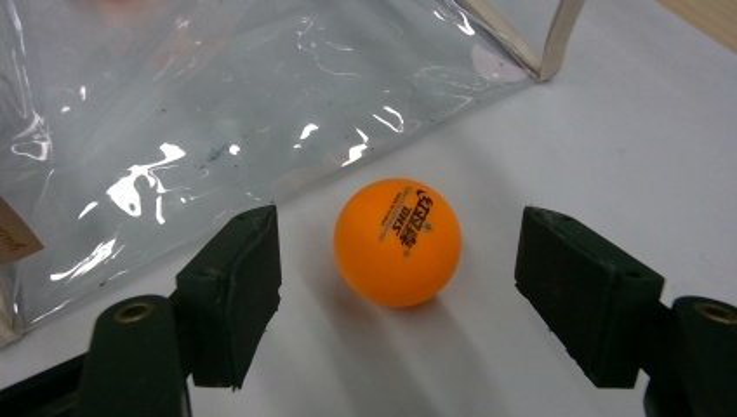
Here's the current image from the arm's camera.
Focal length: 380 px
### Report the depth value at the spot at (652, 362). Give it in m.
0.064 m

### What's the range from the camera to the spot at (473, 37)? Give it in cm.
20.1 cm

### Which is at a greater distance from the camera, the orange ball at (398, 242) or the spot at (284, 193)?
the spot at (284, 193)

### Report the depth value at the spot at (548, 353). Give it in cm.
12.5 cm

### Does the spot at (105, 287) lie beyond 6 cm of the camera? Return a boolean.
true

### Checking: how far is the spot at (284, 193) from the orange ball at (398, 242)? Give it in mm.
66 mm

